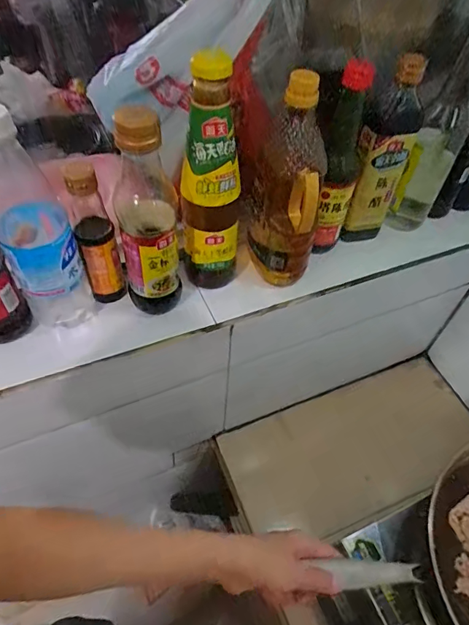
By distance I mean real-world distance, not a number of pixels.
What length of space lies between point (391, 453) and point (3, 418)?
644mm

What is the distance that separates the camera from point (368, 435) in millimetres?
807

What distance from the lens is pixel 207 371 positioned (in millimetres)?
612

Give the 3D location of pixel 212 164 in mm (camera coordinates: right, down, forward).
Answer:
(-22, -146, 424)

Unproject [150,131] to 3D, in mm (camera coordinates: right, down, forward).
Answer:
(-72, -155, 368)

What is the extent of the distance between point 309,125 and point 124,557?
44.1cm

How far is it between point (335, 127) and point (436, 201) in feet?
0.751

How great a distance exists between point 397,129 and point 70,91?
1.019m

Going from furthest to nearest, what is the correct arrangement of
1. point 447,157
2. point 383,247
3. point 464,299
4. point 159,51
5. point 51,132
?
point 51,132, point 464,299, point 383,247, point 447,157, point 159,51

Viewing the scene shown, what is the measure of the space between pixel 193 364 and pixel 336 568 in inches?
11.32

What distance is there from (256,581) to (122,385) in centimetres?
26.6

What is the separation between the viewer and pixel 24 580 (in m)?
0.353

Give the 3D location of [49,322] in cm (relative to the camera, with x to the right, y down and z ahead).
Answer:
(-22.1, 1.2, 51.3)

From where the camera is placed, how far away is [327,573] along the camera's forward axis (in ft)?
1.445

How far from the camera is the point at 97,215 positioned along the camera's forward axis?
474mm

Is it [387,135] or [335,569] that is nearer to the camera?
[335,569]

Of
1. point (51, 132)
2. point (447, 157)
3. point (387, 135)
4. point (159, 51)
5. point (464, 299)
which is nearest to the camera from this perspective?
point (159, 51)

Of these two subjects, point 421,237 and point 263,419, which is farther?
point 263,419

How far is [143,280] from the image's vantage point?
0.484 m

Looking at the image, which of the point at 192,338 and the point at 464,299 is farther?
the point at 464,299

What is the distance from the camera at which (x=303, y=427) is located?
0.813 meters

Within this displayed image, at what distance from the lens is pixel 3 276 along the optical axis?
0.435 meters

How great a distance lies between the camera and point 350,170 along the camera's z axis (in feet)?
1.729
